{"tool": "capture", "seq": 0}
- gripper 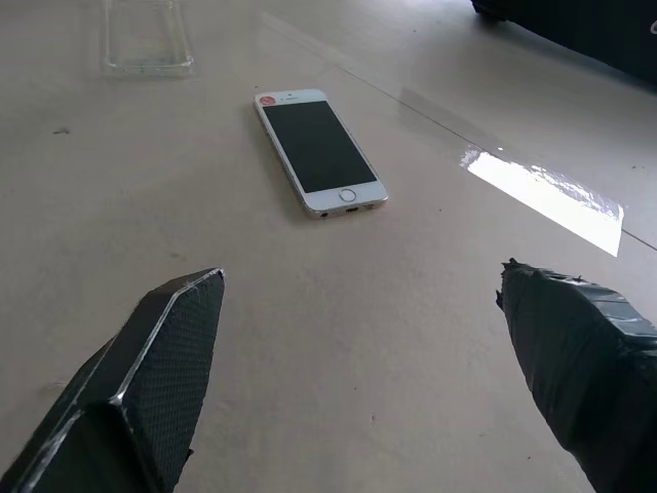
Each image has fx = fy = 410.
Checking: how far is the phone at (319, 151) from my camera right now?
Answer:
24.6 centimetres
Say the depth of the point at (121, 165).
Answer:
22.5 centimetres
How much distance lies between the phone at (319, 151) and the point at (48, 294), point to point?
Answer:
15.8 centimetres
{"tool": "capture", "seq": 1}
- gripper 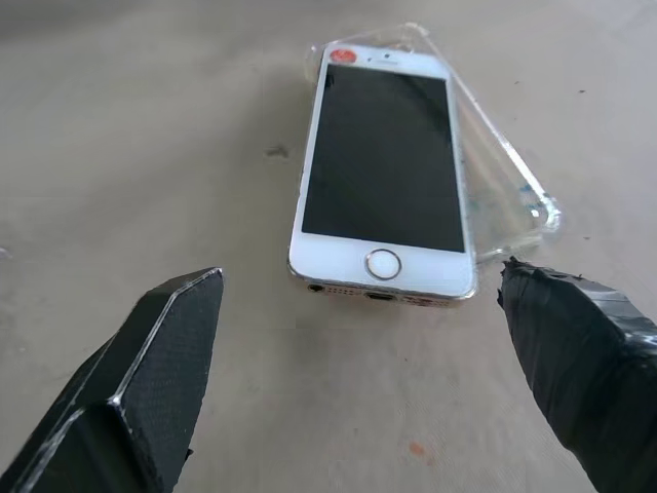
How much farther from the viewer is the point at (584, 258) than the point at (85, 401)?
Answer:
7.8 centimetres
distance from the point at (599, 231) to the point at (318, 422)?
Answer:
11.4 centimetres
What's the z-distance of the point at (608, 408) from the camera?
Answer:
6.3 centimetres
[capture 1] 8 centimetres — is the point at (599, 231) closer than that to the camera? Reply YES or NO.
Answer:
NO
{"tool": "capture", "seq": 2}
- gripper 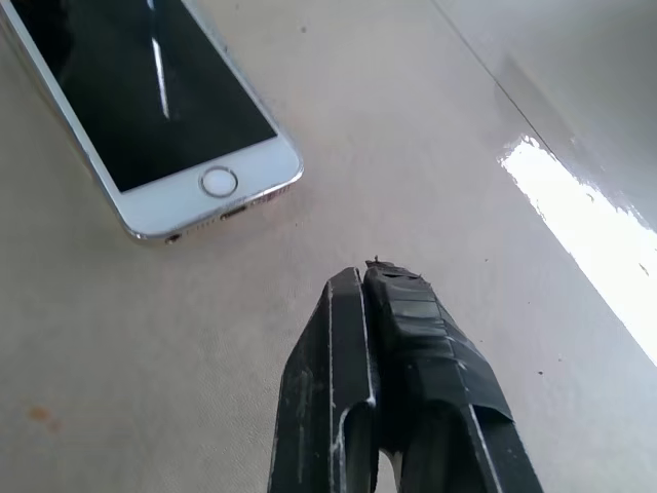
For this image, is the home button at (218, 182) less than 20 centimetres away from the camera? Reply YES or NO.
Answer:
YES
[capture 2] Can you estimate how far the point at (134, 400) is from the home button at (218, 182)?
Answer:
6.5 centimetres
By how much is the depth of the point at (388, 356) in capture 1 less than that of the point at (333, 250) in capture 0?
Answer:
8.4 centimetres
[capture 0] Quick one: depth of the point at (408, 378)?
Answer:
16.3 centimetres
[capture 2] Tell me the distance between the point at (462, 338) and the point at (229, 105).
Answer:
10.9 centimetres
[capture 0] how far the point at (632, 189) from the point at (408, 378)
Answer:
21.3 centimetres
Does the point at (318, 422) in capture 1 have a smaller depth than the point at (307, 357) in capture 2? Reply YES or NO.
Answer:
NO
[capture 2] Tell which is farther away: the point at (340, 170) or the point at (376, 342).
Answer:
the point at (340, 170)
